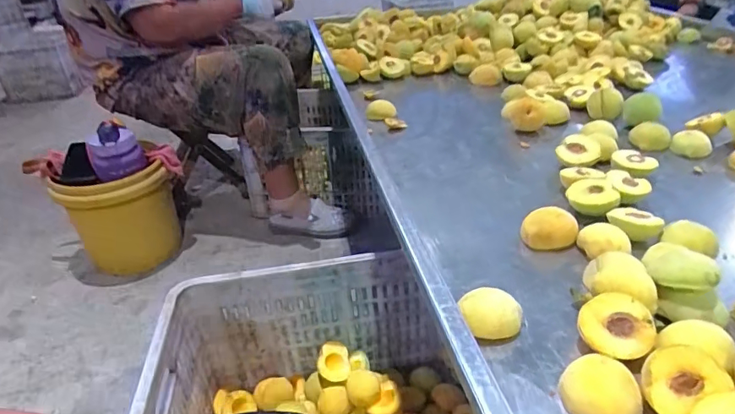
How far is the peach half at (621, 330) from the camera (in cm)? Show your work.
Opposite edges: (576, 325), (655, 325)
Actual span ≈ 7.0 cm
Span in the image = 655 - 576 = 79 px
Focal length ≈ 490 px
Depth = focal length · actual span / span in the image = 490 · 7.0 / 79 = 43.4 cm
